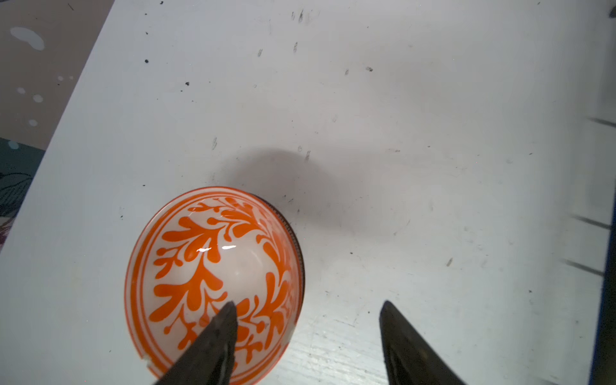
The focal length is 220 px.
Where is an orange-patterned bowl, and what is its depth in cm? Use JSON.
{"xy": [217, 252], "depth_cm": 19.0}
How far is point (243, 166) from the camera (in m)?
0.22
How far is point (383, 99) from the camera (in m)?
0.22
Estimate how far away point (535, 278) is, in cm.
18.5
